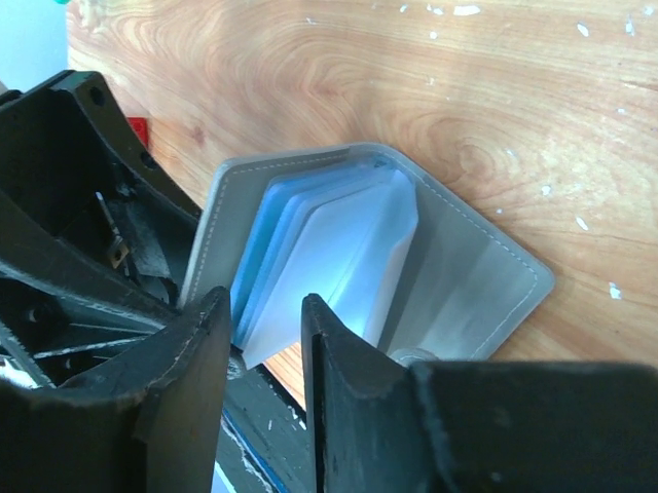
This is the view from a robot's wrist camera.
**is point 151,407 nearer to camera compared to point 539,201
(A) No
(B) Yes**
B

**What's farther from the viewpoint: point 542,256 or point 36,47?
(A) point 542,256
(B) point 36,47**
B

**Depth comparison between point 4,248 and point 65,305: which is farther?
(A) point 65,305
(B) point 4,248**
A

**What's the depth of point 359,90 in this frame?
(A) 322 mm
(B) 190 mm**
B

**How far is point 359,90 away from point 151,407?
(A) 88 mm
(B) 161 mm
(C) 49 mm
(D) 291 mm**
B

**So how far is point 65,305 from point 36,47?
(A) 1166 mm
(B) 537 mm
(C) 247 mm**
B

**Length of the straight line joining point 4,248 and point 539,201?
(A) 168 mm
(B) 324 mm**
A

